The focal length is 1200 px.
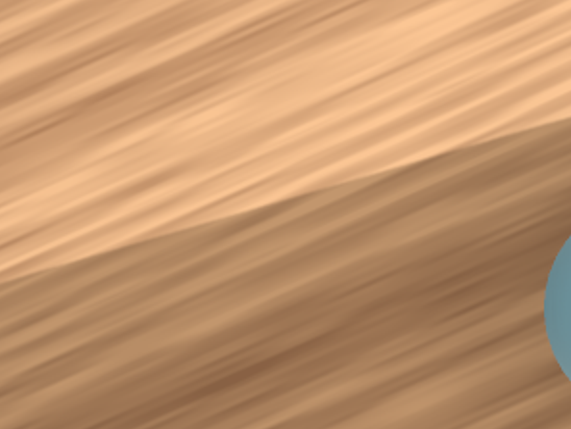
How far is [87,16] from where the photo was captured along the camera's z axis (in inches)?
9.94

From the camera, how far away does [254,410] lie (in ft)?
0.81

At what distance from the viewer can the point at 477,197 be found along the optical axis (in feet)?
0.81

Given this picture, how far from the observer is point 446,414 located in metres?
0.24

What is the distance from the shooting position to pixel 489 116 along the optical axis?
0.25 meters
